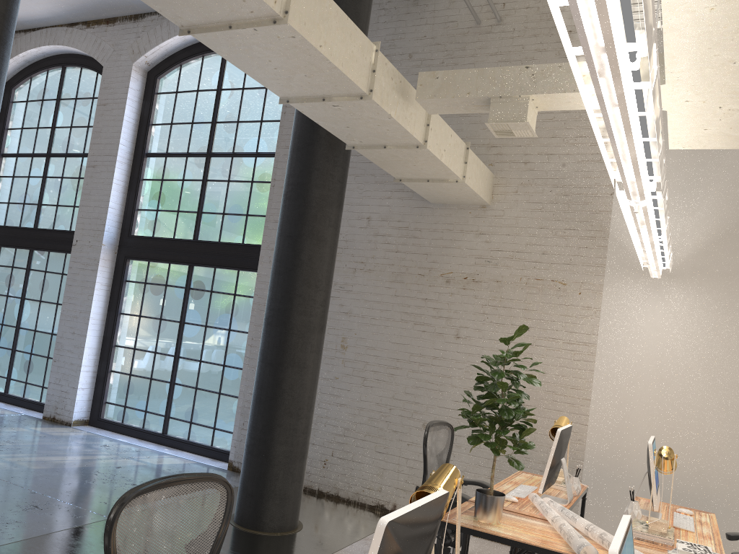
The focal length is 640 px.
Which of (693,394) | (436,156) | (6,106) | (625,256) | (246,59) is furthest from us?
(6,106)

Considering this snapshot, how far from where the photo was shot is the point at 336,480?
635 cm

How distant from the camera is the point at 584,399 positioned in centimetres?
544

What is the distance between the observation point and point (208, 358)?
7.63m

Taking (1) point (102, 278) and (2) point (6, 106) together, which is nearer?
(1) point (102, 278)

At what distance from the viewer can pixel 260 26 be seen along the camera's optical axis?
2.93 m

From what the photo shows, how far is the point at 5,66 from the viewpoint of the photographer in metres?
2.79

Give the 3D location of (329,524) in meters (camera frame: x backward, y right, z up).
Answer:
(-5.47, -0.34, -2.03)

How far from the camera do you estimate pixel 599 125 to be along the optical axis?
5667mm

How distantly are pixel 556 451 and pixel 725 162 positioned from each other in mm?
2924

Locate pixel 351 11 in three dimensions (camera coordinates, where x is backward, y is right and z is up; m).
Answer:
(-5.37, -0.15, 2.31)

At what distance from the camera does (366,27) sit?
5.51 meters

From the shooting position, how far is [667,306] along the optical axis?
524 centimetres

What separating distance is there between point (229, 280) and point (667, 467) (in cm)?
532

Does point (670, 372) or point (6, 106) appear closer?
point (670, 372)

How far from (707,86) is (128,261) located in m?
7.13

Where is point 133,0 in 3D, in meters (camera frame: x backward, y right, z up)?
(-8.09, -2.98, 3.62)

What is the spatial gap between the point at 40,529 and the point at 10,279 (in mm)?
6034

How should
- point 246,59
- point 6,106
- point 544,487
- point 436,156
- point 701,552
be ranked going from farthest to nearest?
point 6,106
point 436,156
point 544,487
point 246,59
point 701,552

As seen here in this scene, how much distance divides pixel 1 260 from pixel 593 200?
8.43m

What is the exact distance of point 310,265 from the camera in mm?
5202

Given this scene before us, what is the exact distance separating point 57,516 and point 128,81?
5.74 meters

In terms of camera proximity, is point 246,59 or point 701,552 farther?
point 246,59
